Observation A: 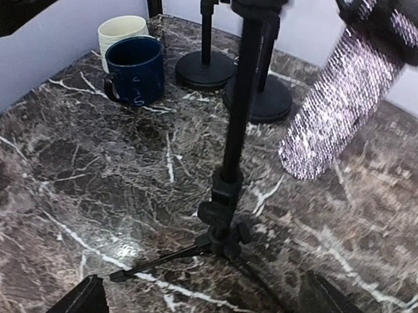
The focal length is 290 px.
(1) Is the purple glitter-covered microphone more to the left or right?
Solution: Right.
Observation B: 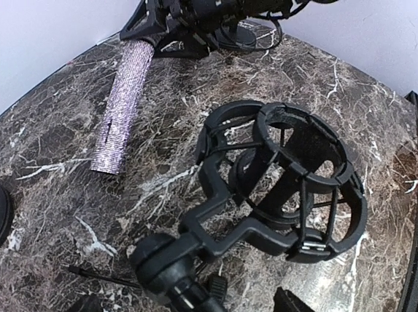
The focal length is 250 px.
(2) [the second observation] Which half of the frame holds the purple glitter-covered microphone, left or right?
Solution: Left.
